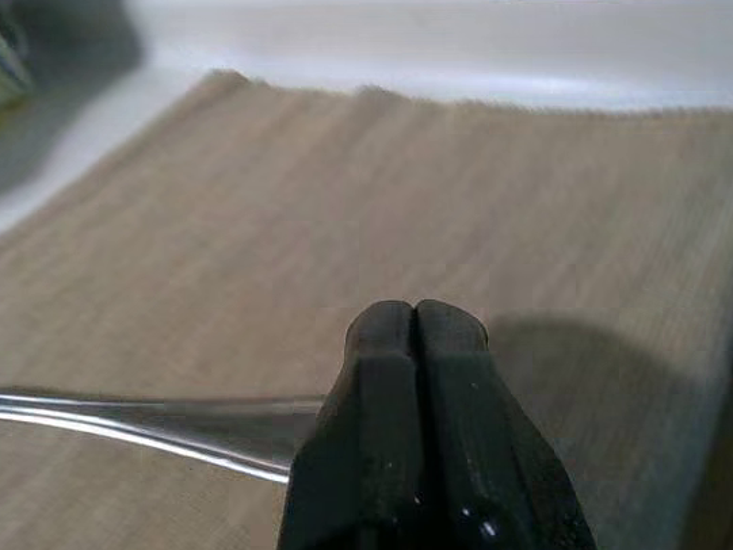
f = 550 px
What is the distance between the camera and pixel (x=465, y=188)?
~157 millimetres

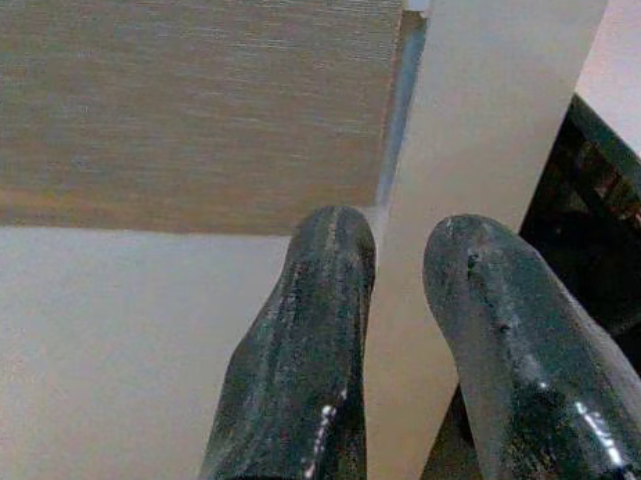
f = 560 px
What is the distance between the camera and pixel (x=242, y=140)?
~312 millimetres

